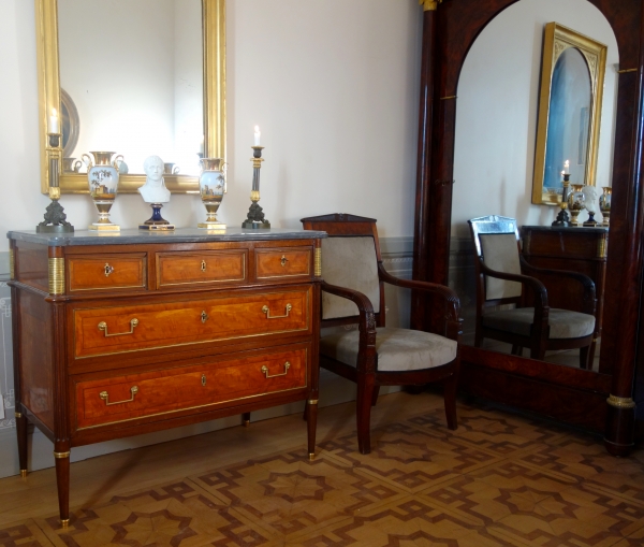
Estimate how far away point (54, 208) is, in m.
2.021
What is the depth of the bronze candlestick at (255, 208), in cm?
249.0
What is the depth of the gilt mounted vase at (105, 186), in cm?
210.7
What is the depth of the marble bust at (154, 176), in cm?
224.8
